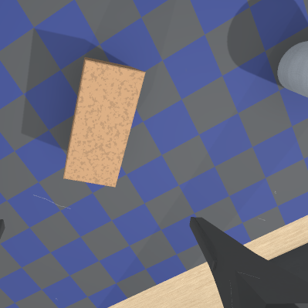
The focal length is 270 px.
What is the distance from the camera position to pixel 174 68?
276mm

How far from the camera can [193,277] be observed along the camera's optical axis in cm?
172.8

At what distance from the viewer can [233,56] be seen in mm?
287

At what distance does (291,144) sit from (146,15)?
21.5 centimetres

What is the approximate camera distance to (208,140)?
0.316 meters

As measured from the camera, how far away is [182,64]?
27.7 centimetres

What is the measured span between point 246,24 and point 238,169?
0.502 ft

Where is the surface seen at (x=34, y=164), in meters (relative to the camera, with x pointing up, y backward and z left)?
(-0.013, -0.275, 0.133)

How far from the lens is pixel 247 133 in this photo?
0.324 meters

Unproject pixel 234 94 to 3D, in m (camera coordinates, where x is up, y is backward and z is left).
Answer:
(0.062, -0.303, -0.079)

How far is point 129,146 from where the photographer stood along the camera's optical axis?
29.5 centimetres

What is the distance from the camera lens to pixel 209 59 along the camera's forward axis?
0.926 feet

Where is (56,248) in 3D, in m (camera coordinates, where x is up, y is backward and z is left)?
(-0.120, -0.322, 0.123)

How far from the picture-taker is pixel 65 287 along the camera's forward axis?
34.8 centimetres
